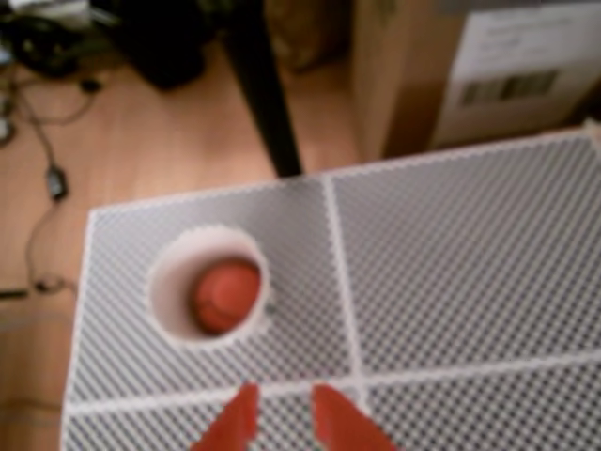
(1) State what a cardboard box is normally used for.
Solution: It is normally used for storing or shipping things.
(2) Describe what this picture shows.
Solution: A blurry view from above shows a white cup with a reddish object inside it on a grey patterned surface with white lines, with red gripper tips at the bottom edge and a cardboard box, cables and a wooden floor behind.
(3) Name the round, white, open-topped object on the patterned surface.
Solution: A white cup
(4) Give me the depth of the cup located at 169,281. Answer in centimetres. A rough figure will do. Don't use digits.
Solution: Twenty-six centimetres.
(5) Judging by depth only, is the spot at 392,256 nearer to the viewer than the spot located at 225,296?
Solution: No.
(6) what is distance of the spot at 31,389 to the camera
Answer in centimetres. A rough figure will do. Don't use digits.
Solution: Seventy-seven centimetres.
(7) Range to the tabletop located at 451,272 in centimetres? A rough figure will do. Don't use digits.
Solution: Thirty-one centimetres.
